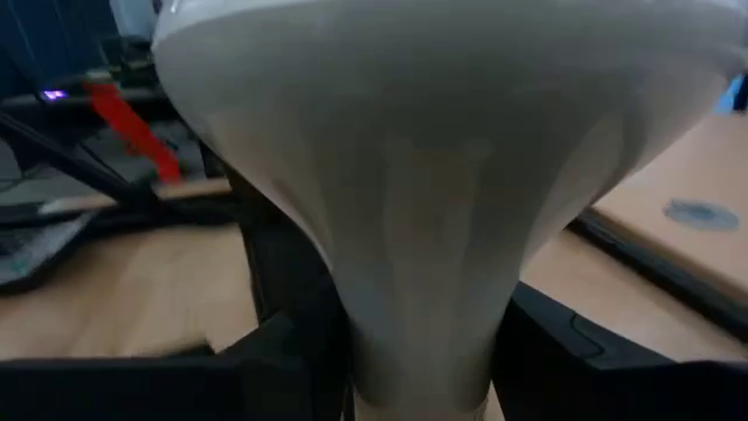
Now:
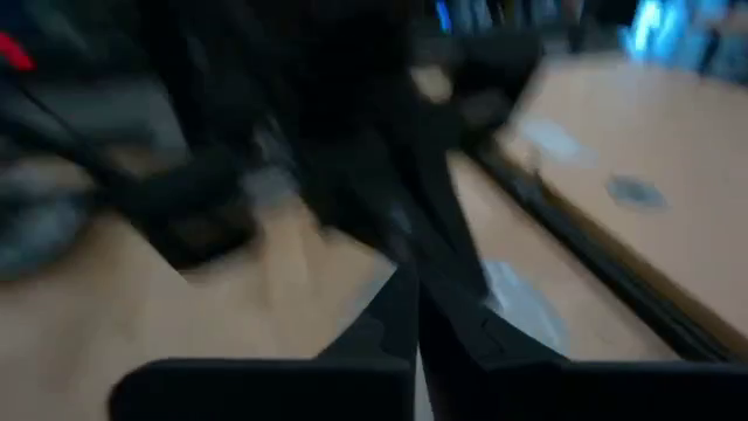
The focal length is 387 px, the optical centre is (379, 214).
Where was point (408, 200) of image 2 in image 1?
moved
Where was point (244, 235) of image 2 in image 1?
moved
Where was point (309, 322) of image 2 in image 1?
hidden
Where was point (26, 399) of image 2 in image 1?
out of view
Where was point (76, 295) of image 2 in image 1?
[67, 310]
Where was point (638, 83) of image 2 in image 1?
hidden
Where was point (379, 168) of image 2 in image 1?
moved
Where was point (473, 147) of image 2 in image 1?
moved
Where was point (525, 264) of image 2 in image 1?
[584, 286]
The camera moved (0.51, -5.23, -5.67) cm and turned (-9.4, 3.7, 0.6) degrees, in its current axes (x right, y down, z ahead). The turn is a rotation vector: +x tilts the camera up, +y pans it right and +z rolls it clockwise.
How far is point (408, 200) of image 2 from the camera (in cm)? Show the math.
Match in image 1: it moved, so can't triangulate
Estimated depth: about 16.9 cm
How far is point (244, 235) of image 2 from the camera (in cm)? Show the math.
Match in image 1: it moved, so can't triangulate
Estimated depth: about 16.2 cm
